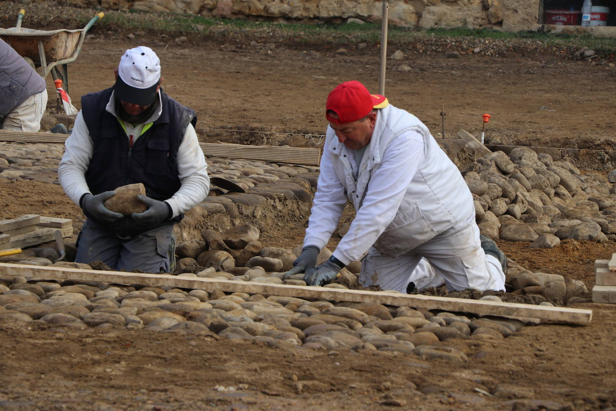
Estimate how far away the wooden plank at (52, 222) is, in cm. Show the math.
Opposite edges: (39, 221), (72, 224)
Physical size ≈ 23.2 cm
Size in pixels = √((72 - 39)² + (224 - 221)²) = 33 px
Focal length ≈ 1450 px
Distance = focal length · physical size / size in pixels = 1450 · 23.2 / 33 = 1019.4 cm
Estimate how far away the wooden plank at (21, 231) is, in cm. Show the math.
Opposite edges: (1, 233), (35, 226)
Physical size ≈ 23.1 cm
Size in pixels = √((35 - 1)² + (233 - 226)²) = 35 px
Distance = focal length · physical size / size in pixels = 1450 · 23.1 / 35 = 957.0 cm
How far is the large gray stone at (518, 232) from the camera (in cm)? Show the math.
Opposite edges: (500, 233), (538, 235)
Physical size ≈ 33.8 cm
Size in pixels = √((538 - 500)² + (235 - 233)²) = 38 px
Distance = focal length · physical size / size in pixels = 1450 · 33.8 / 38 = 1289.7 cm
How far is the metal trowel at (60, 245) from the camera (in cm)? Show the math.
Opposite edges: (58, 229), (59, 261)
Physical size ≈ 20.5 cm
Size in pixels = √((59 - 58)² + (261 - 229)²) = 32 px
Distance = focal length · physical size / size in pixels = 1450 · 20.5 / 32 = 928.9 cm
